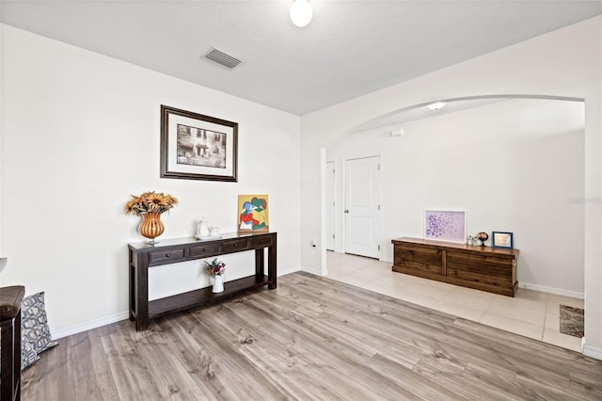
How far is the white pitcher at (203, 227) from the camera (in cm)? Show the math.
Endpoints: (201, 216), (203, 237)
Real size ~ 24.8 cm
Apparent size = sqrt((203 - 201)**2 + (237 - 216)**2) = 21 px
Focal length ~ 250 px
Depth = focal length * real size / apparent size = 250 * 24.8 / 21 = 295.2 cm
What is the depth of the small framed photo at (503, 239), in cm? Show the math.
Endpoints: (491, 239), (513, 239)
Real size ~ 31.9 cm
Apparent size = 513 - 491 = 22 px
Depth = focal length * real size / apparent size = 250 * 31.9 / 22 = 362.5 cm
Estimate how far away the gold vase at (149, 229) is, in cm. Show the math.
Endpoints: (151, 212), (151, 242)
Real size ~ 31.6 cm
Apparent size = 242 - 212 = 30 px
Depth = focal length * real size / apparent size = 250 * 31.6 / 30 = 263.3 cm
